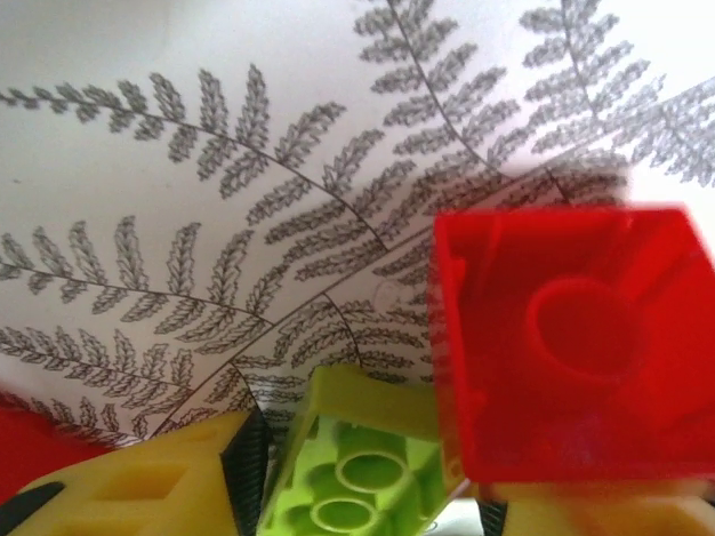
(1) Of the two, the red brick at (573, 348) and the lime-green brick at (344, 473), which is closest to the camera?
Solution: the red brick
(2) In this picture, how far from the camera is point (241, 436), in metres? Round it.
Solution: 0.08 m
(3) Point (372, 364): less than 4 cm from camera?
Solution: nope
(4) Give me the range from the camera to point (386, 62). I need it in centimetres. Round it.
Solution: 5 cm
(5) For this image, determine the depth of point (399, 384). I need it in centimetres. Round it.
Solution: 9 cm
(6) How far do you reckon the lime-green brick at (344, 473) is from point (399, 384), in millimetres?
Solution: 19 mm
